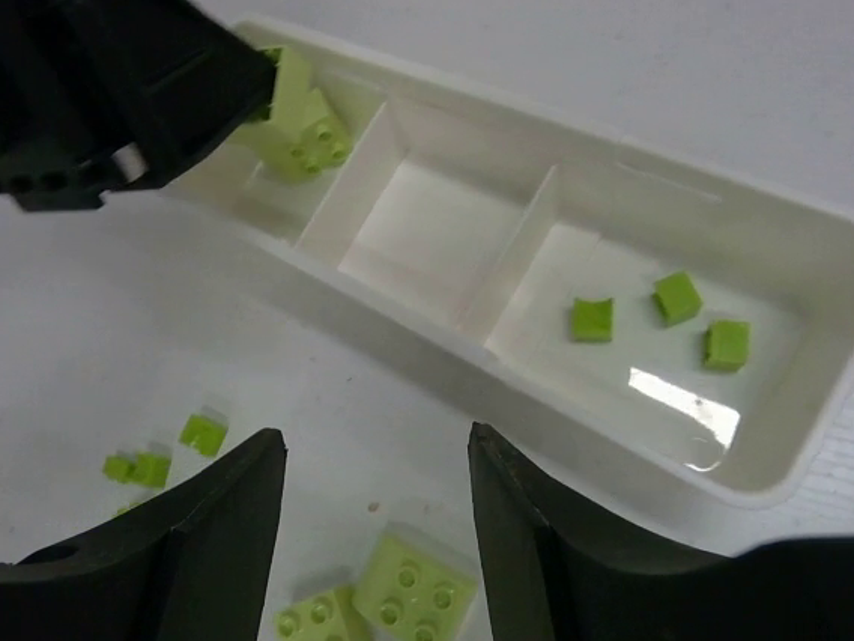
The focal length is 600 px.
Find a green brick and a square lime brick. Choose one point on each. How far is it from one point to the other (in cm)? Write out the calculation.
Green brick: at (726, 339), depth ~ 22.4 cm
Square lime brick: at (675, 294), depth ~ 23.4 cm
Offset across the image ~ 2.4 cm
Depth offset = 23.4 - 22.4 = 1.0 cm
Total distance = sqrt(offset across the image**2 + depth offset**2) = sqrt(2.4**2 + 1.0**2) = 2.6 cm
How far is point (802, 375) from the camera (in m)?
0.21
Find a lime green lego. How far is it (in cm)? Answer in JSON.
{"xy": [325, 637], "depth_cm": 24.4}
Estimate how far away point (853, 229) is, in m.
0.18
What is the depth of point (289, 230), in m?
0.32
